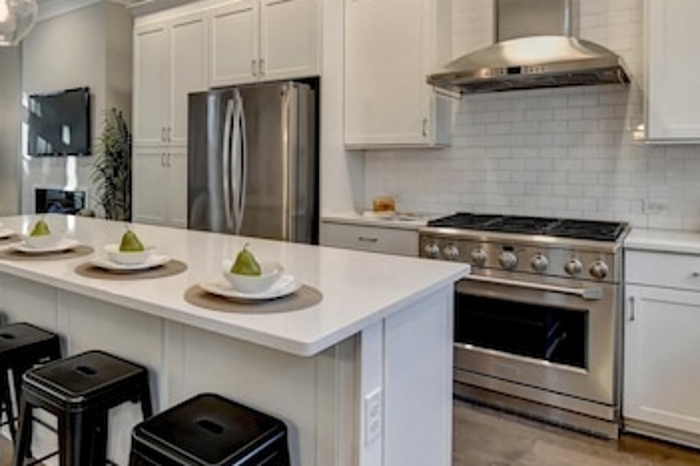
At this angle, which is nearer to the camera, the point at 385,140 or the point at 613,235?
the point at 613,235

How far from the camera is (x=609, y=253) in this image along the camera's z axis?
9.26ft

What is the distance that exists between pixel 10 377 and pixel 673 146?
11.4 ft

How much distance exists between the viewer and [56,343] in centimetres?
199

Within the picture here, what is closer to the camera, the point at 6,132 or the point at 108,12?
the point at 108,12

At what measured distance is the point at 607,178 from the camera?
11.2 feet

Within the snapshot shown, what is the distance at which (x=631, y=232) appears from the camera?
3217mm

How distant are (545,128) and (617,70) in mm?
602

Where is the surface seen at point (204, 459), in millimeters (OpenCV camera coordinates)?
(-343, 512, 1305)

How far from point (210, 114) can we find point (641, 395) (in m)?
2.89

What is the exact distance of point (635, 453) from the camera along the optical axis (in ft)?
9.45

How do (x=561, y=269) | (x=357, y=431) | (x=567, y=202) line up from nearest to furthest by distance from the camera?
(x=357, y=431)
(x=561, y=269)
(x=567, y=202)

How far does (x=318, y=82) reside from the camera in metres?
3.66

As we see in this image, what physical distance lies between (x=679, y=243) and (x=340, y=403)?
1998mm

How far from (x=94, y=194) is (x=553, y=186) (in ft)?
13.8

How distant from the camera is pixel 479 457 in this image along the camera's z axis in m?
2.71

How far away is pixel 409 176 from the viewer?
13.0 feet

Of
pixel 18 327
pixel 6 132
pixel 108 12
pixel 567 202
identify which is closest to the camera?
pixel 18 327

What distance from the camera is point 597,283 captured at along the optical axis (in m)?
2.86

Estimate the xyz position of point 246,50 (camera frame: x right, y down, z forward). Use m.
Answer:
(-0.76, -1.32, 3.85)

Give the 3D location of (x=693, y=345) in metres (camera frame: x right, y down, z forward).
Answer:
(1.43, 0.46, 2.81)

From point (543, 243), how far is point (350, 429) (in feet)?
5.79

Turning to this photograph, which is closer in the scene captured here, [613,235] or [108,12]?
[613,235]
